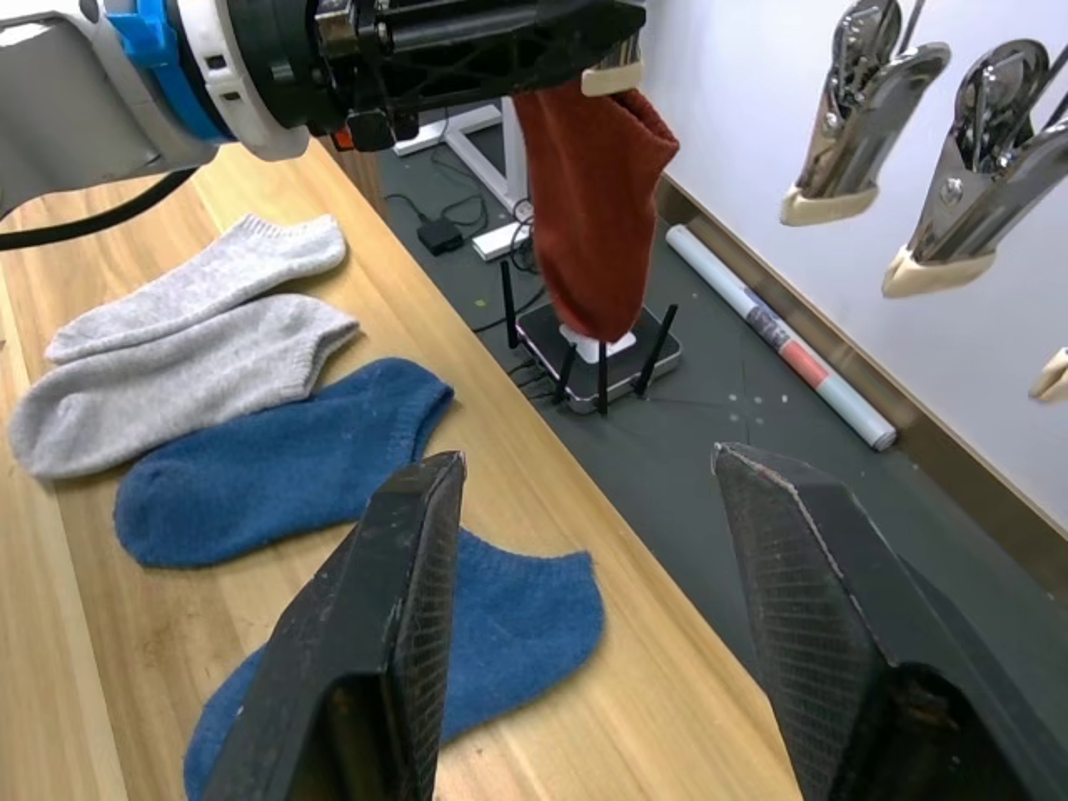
At its longest, the blue sock @ (221, 493) measures roughly 17.5 cm.
The blue sock @ (221, 493) lies at roughly 33.2 cm from the camera.
